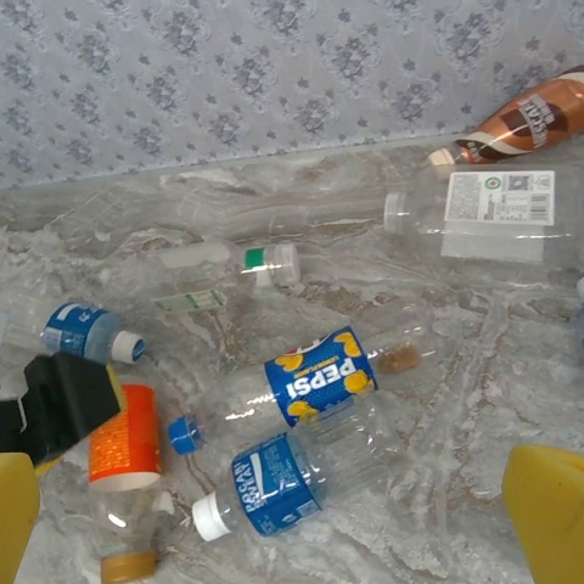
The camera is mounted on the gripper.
Teleop here, how wide is the Pocari Sweat bottle located at 290,477 so I can set the jaws? No need to be exact.
6 cm
Need to know how long the Pocari Sweat bottle located at 290,477 is before moving on. No need to be exact.
16 cm
Based on this photo, what's the distance between the white cap located at 208,522 and the Pocari Sweat bottle located at 290,477? No need to be exact.
7 cm
